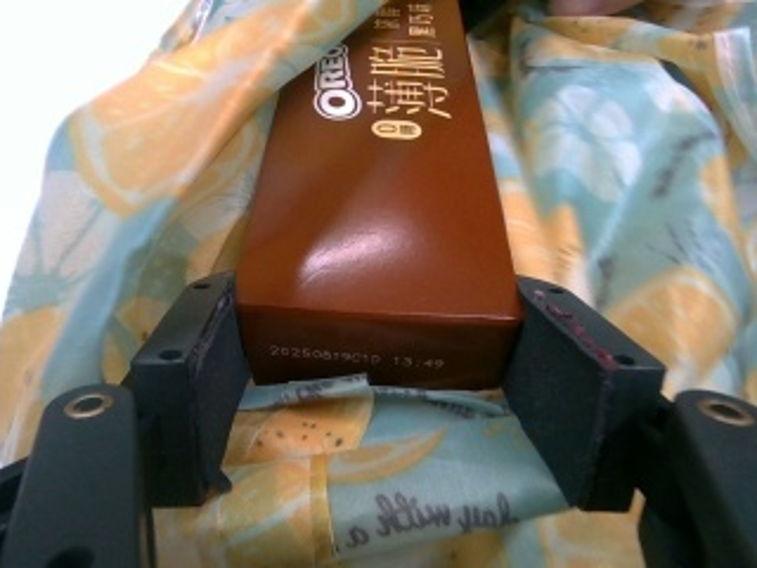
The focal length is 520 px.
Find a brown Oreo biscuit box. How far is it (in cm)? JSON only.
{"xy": [377, 202], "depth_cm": 10.0}
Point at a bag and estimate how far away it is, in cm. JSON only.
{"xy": [114, 152], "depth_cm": 10.1}
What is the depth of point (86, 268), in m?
0.09
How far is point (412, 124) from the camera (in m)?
0.12
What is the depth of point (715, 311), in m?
0.12
